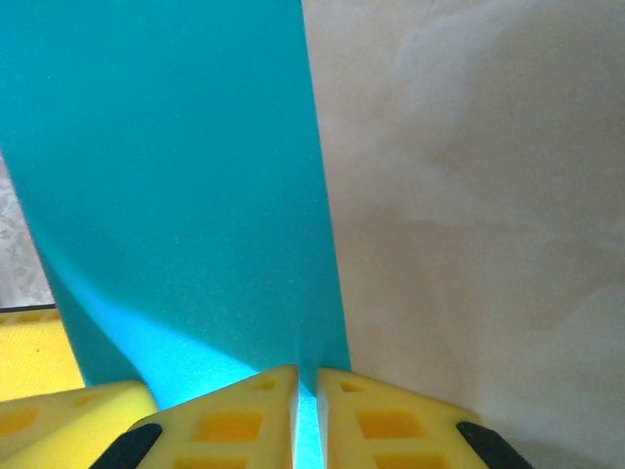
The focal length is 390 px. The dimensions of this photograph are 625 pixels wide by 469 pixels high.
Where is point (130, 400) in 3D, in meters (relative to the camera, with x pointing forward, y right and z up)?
(0.094, -0.045, -0.040)

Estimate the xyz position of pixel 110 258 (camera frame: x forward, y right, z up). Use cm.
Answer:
(9.4, -5.0, -0.5)

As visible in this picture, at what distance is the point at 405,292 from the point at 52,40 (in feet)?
0.293

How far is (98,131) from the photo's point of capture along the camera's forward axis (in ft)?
0.280

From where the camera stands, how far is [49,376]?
13.8 centimetres

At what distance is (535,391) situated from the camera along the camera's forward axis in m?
0.058

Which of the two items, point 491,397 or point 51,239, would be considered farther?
point 51,239

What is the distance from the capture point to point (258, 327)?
0.293ft

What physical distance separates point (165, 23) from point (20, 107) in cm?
4.4

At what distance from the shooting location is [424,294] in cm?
6.6

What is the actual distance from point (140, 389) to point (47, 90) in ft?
0.245

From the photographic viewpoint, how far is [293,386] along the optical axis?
0.080 m

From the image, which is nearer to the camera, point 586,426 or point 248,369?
point 586,426

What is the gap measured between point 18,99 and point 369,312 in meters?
0.092

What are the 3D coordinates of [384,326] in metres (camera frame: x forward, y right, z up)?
(0.074, 0.014, -0.017)

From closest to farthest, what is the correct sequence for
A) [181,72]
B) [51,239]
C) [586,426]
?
1. [586,426]
2. [181,72]
3. [51,239]

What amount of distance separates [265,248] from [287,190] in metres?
0.014

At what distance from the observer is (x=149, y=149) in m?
0.084

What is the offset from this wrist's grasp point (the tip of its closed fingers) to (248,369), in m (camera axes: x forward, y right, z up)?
(0.001, -0.016, 0.003)

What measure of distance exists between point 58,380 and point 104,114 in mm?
108

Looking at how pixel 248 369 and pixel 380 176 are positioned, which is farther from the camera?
pixel 248 369

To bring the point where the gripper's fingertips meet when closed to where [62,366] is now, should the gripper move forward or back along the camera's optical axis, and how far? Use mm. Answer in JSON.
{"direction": "forward", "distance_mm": 46}

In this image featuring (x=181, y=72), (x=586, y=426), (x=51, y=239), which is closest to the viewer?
(x=586, y=426)

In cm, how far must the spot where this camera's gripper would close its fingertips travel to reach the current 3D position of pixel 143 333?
4.6

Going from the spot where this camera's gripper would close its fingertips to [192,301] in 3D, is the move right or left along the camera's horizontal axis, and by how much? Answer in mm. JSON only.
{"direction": "left", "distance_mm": 29}

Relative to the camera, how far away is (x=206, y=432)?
0.069 m

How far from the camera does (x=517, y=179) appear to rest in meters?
0.051
